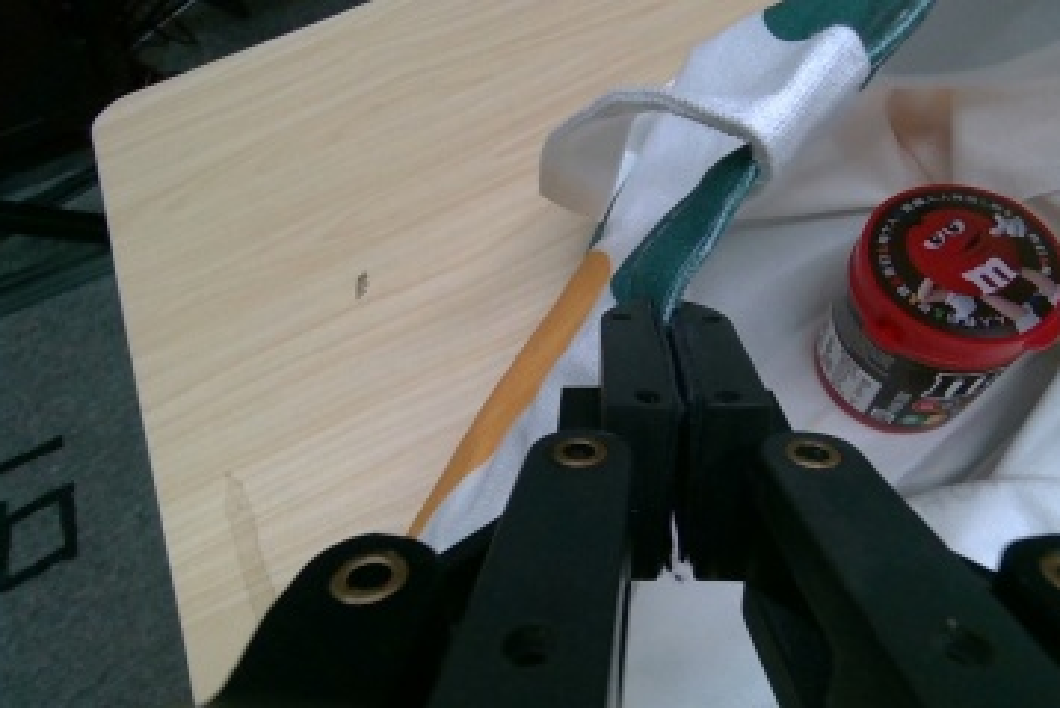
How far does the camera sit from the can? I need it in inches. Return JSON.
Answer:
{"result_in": 7.9}
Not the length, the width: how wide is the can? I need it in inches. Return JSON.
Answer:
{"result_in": 3.7}
